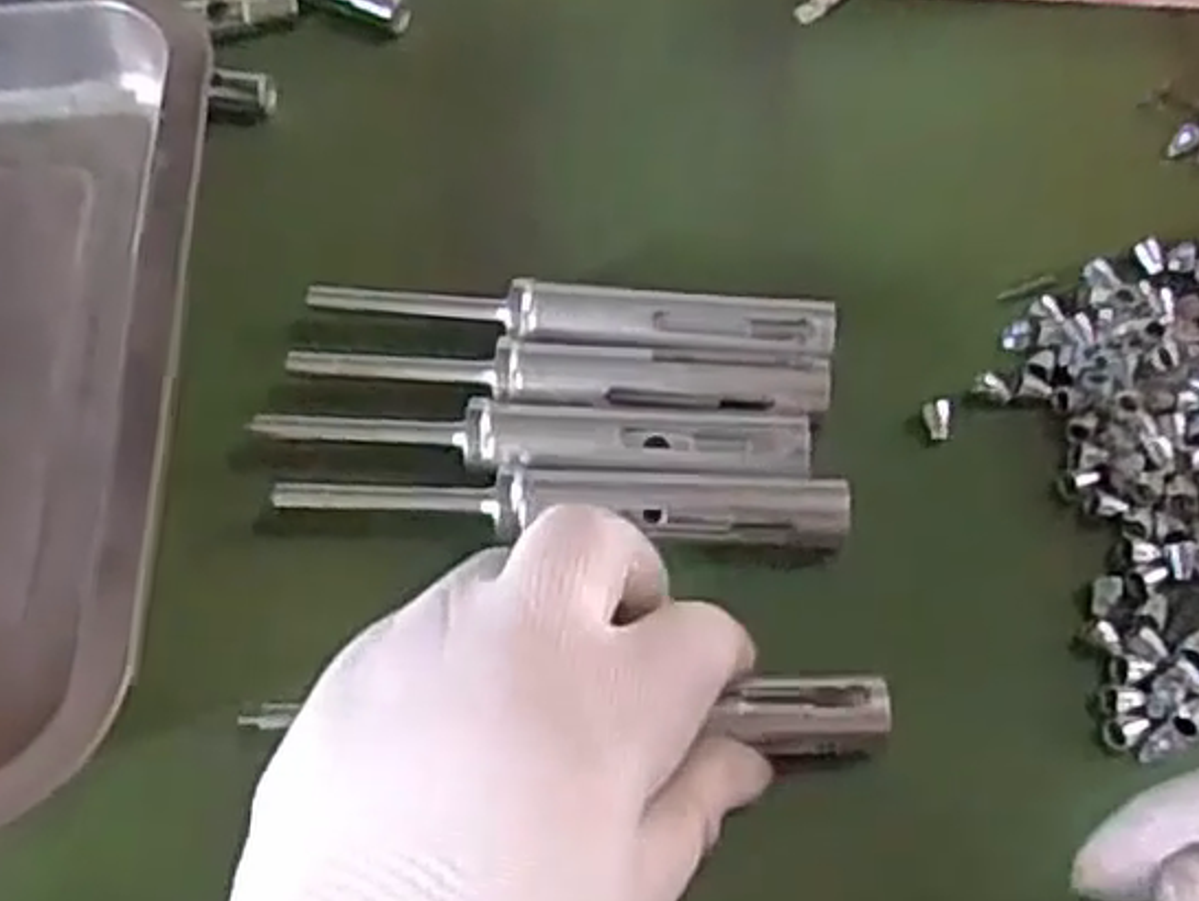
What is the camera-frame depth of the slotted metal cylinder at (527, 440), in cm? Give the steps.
Edges: (249, 434), (811, 434)
Actual span across the view: about 14.5 cm
Span in pixels = 811 - 249 = 562 px
Focal length: about 1390 px
Depth = focal length * actual span / span in pixels = 1390 * 14.5 / 562 = 35.9 cm
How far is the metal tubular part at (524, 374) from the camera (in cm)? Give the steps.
Edges: (285, 360), (831, 384)
Actual span across the view: about 14.5 cm
Span in pixels = sqrt((831 - 285)^2 + (384 - 360)^2) = 547 px
Depth = focal length * actual span / span in pixels = 1390 * 14.5 / 547 = 36.8 cm
